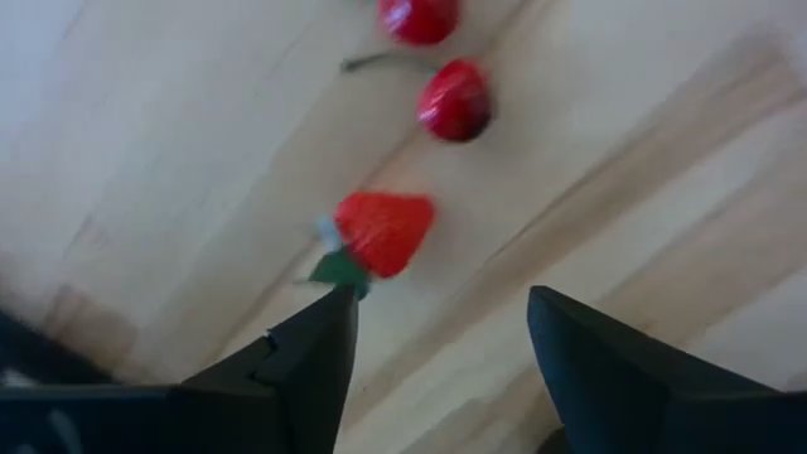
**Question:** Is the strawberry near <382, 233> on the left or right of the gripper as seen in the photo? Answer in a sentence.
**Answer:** The answer is left.

